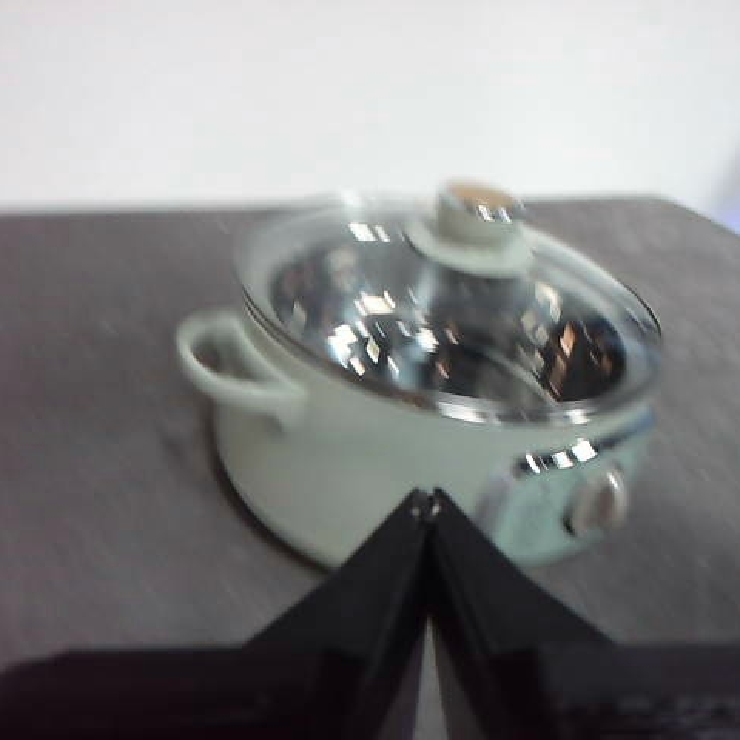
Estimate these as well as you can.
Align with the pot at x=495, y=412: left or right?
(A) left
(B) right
(B) right
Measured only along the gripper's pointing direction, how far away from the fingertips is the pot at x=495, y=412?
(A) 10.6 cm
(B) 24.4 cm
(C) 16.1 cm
(C) 16.1 cm
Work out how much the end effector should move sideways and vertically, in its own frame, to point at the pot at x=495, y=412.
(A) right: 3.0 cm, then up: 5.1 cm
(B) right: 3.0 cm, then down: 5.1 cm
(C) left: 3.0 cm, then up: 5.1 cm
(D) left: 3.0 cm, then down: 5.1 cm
(B) right: 3.0 cm, then down: 5.1 cm
